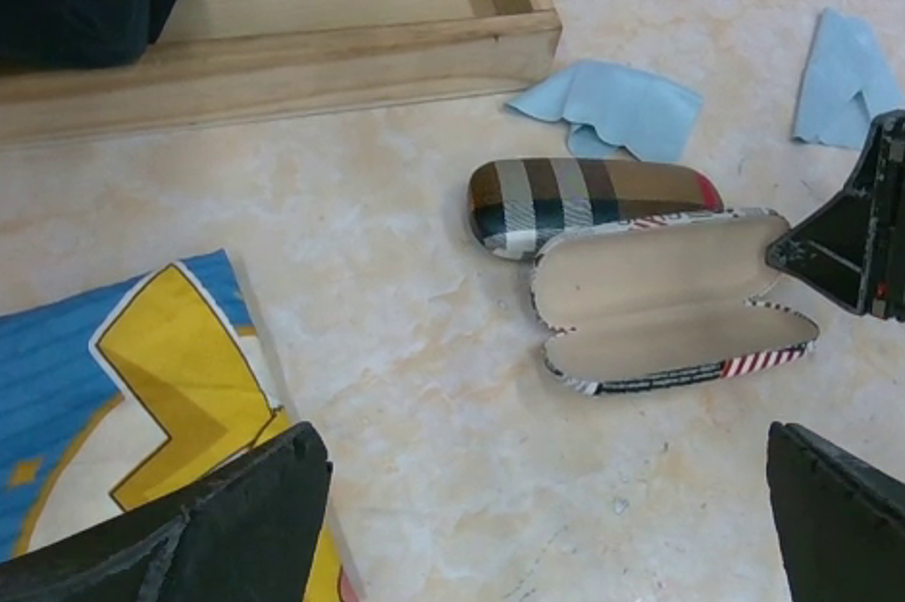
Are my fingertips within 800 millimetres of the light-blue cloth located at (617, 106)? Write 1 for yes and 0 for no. 1
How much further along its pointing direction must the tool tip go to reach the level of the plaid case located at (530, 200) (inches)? About 10.0 inches, forward only.
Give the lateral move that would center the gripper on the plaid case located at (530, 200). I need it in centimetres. About 1.1 centimetres to the left.
